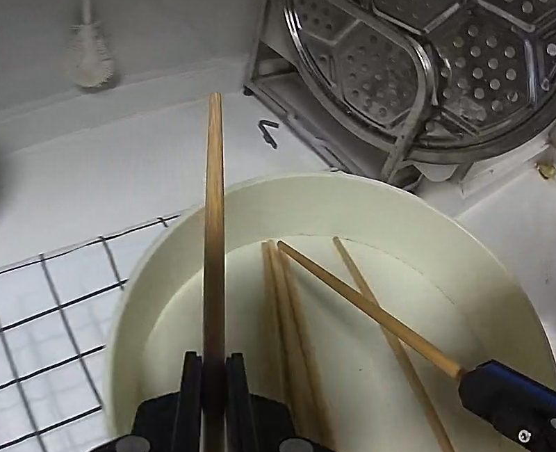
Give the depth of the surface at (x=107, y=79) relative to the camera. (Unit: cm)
37.8
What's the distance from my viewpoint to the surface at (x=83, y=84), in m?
0.355
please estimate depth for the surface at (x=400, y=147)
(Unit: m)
0.348
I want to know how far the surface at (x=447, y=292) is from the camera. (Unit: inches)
12.9
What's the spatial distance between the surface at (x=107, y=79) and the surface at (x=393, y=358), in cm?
35.5
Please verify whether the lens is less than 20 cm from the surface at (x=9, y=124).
nope
